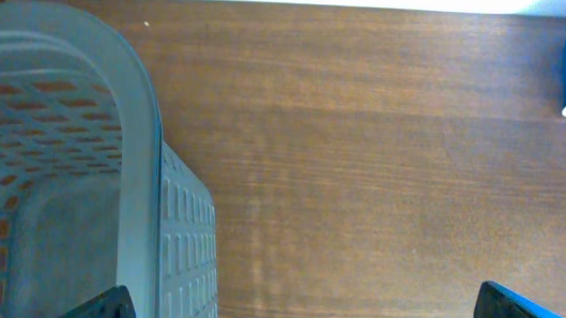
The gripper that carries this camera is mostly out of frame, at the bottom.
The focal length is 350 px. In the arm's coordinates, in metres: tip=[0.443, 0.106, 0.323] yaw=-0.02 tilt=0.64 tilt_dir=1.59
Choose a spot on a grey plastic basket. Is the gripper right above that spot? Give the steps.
Grey plastic basket: pixel (90, 212)
Going straight down, the gripper lands at: (312, 259)
Offset right in the picture ≈ -0.276 m
Offset up in the picture ≈ 0.052 m
Picture right, in the arm's axes = (cos(yaw), sin(yaw)) = (cos(-0.02), sin(-0.02)) = (1.000, -0.020)
Picture up, in the arm's axes = (-sin(yaw), cos(yaw)) = (0.020, 1.000)
Move = offset right × picture right + offset up × picture up = -0.276 × (1.000, -0.020) + 0.052 × (0.020, 1.000) = (-0.275, 0.058) m
Goal = tip + move = (0.443, 0.106) + (-0.275, 0.058) = (0.168, 0.164) m
Distance to move = √((-0.275)² + 0.058²) = 0.281 m
Lined up (within 0.02 m)? 0.281 ≥ 0.02, so no
